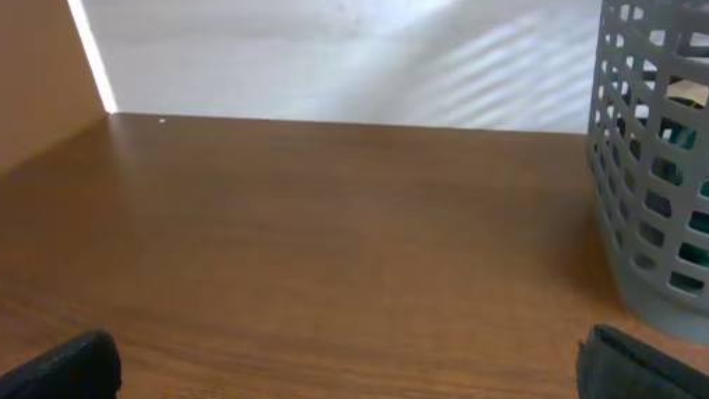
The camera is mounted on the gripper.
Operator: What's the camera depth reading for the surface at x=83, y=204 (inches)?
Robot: 19.2 inches
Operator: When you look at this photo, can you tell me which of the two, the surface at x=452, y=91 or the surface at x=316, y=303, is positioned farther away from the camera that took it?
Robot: the surface at x=452, y=91
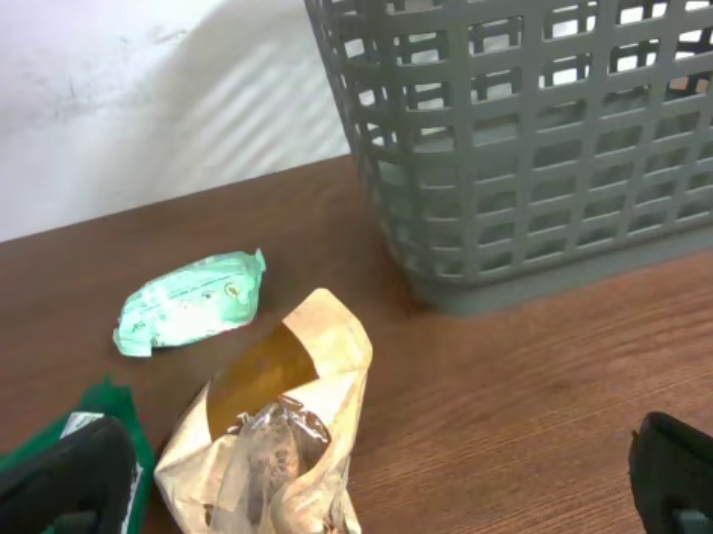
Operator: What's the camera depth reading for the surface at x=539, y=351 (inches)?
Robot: 12.1 inches
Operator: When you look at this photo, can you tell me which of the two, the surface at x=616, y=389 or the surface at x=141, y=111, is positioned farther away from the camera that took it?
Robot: the surface at x=141, y=111
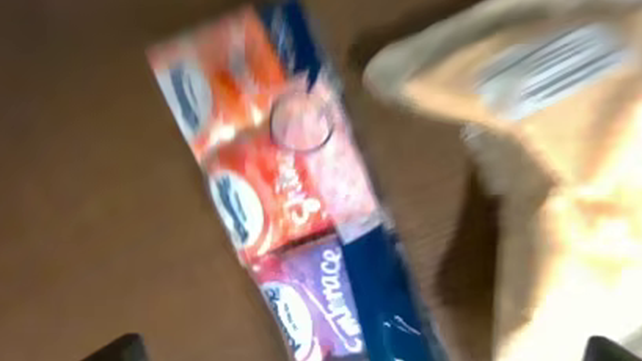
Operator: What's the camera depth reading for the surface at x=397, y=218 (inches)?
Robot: 10.7 inches
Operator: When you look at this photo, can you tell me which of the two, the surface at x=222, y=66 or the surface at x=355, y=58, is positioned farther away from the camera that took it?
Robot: the surface at x=355, y=58
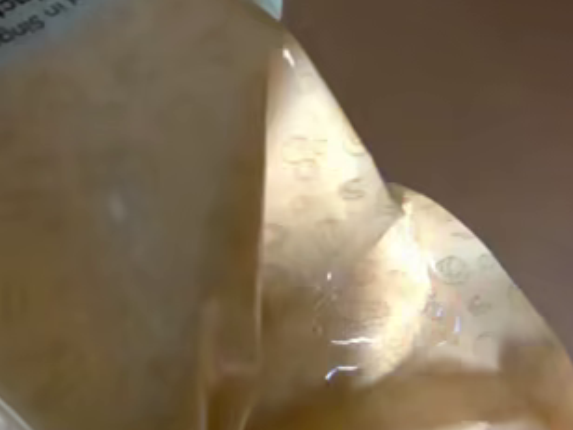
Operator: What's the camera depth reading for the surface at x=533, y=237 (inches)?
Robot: 7.3 inches
